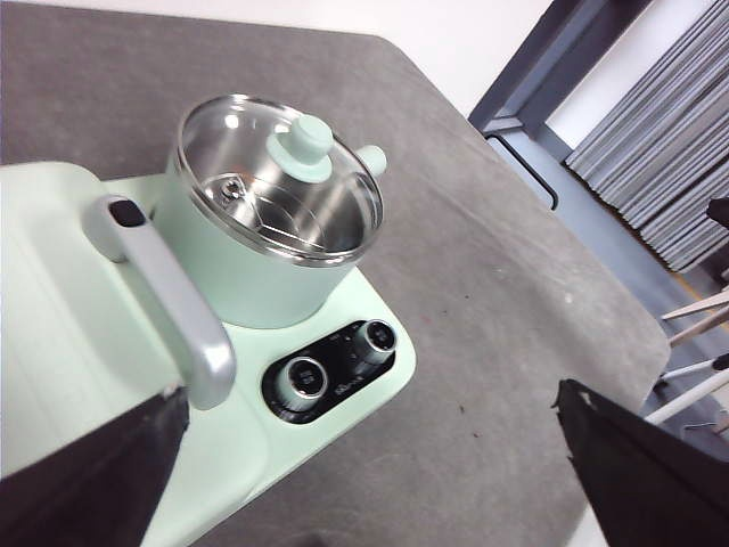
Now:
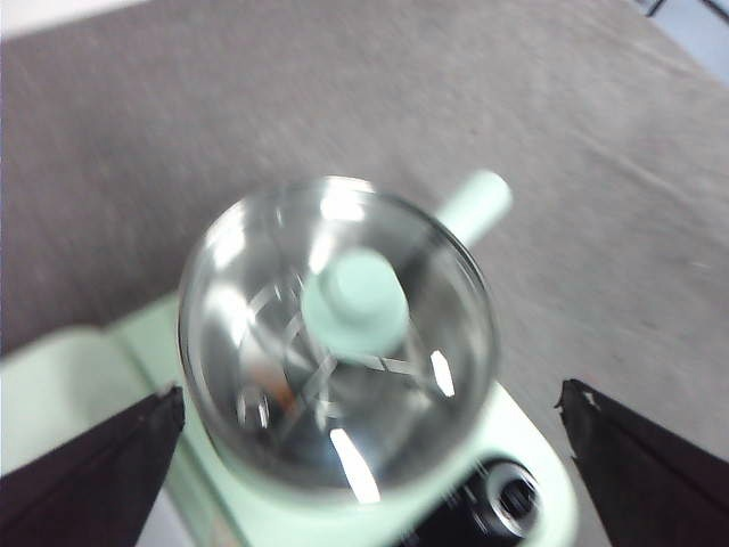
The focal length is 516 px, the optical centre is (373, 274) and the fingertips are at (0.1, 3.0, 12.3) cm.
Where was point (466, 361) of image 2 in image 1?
[358, 228]
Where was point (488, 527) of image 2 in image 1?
[357, 356]
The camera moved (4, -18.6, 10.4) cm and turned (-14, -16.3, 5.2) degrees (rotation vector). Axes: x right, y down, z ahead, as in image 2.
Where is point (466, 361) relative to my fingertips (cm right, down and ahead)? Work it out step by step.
Match in image 1: (358, 228)
Lens distortion: small
Without the rotation = (358, 228) rotated by (14, 16.3, -5.2) degrees = (501, 85)
Shift in y = 85 - 361 = -276 px
Pixels from centre = 85 - 274 = -189 px
Depth = (focal length · move down - pixels from centre · move ahead) / shift = (516 · (-18.6) - (-189) · 10.4) / (-276) = (-9597.6 - (-1965.6)) / (-276) = -7632 / (-276) = 27.7 cm
Right of the camera = (x - centre x) · depth / focal length = (466 - 373) · 27.7 / 516 = 5.0 cm
Down from the camera = (y - centre y) · depth / focal length = (361 - 274) · 27.7 / 516 = 4.7 cm
Offset = (right, down, depth) - fingertips = (5.0, 4.7, 27.7) - (0.1, 3.0, 12.3) = (4.9, 1.7, 15.4) cm
Would closing now pinch that exact spot? no
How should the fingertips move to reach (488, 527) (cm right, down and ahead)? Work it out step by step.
Match in image 1: (357, 356)
Lens distortion: small
Without the rotation = (357, 356) rotated by (14, 16.3, -5.2) degrees = (509, 223)
Shift in y = 223 - 527 = -304 px
Pixels from centre = 223 - 274 = -51 px
Depth = (focal length · move down - pixels from centre · move ahead) / shift = (516 · (-18.6) - (-51) · 10.4) / (-304) = (-9597.6 - (-530.4)) / (-304) = -9067.2 / (-304) = 29.8 cm
Right of the camera = (x - centre x) · depth / focal length = (488 - 373) · 29.8 / 516 = 6.6 cm
Down from the camera = (y - centre y) · depth / focal length = (527 - 274) · 29.8 / 516 = 14.6 cm
Offset = (right, down, depth) - fingertips = (6.6, 14.6, 29.8) - (0.1, 3.0, 12.3) = (6.5, 11.6, 17.5) cm
Would closing now pinch that exact spot? no
